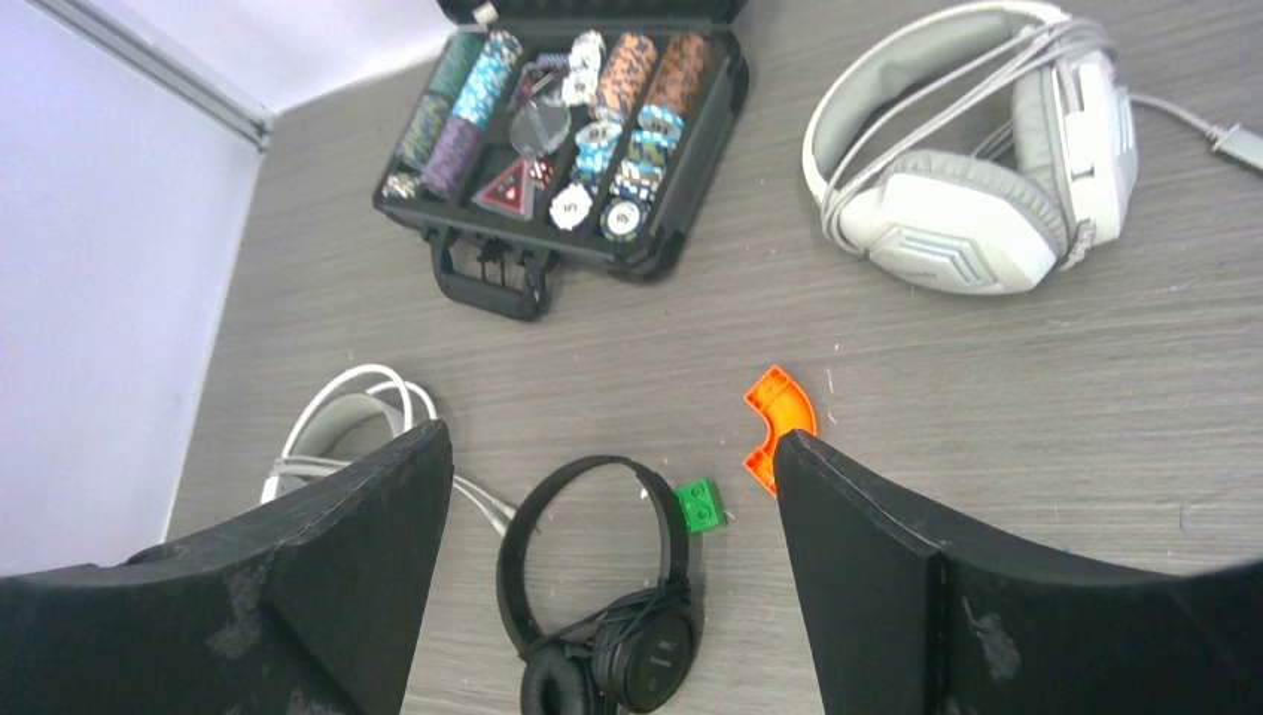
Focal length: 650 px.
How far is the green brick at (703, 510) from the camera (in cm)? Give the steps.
Real span ≈ 3.2 cm
Endpoints: (694, 483), (709, 528)
Span in the image = sqrt((709 - 694)^2 + (528 - 483)^2) = 47 px
Distance = focal length * real span / span in the image = 650 * 3.2 / 47 = 44.3 cm
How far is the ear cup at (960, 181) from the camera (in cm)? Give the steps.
Real span ≈ 9.2 cm
Endpoints: (902, 156), (1065, 227)
Span in the image = sqrt((1065 - 902)^2 + (227 - 156)^2) = 178 px
Distance = focal length * real span / span in the image = 650 * 9.2 / 178 = 33.6 cm
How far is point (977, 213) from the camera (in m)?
0.339
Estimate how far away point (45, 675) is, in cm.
4.9
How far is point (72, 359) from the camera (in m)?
0.719
